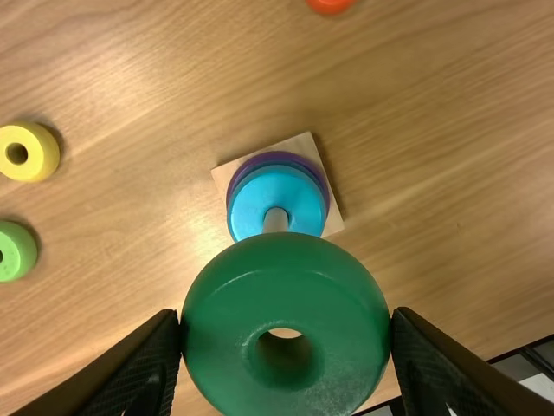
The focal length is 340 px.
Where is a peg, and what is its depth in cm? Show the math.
Position in the image: (274, 222)
Edges: (264, 220), (287, 220)
Apparent size = 287 - 264 = 23 px
True size ≈ 1.3 cm
Depth = focal length * true size / apparent size = 340 * 1.3 / 23 = 19.2 cm
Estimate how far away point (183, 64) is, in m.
0.27
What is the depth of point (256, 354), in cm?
9.2
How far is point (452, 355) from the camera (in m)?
0.06
